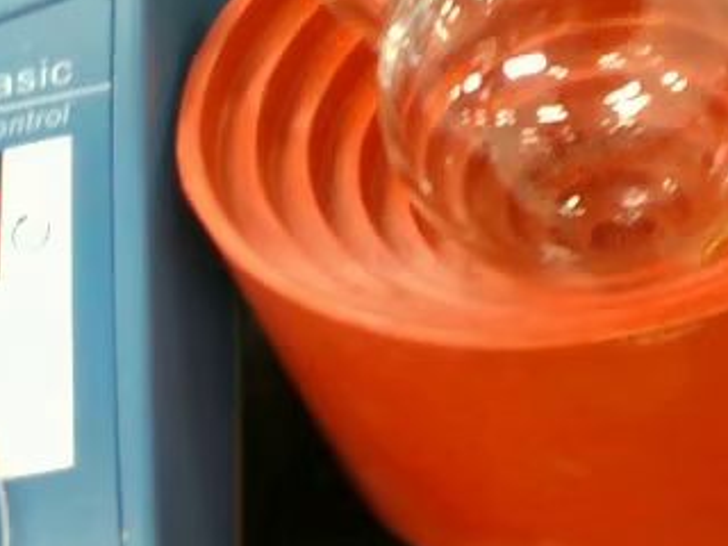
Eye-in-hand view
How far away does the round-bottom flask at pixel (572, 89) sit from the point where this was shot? The range from the camera to the round-bottom flask at pixel (572, 89) is 15.2 cm.
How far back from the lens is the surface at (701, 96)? In camera coordinates, the surface at (701, 96) has a depth of 15.1 cm.
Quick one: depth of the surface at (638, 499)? In camera coordinates, the surface at (638, 499) has a depth of 14.2 cm.
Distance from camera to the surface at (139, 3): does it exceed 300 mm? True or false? false
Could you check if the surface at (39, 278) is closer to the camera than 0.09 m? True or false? false
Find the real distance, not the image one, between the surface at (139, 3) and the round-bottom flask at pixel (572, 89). The actual distance between the surface at (139, 3) and the round-bottom flask at pixel (572, 89) is close to 5.3 cm.
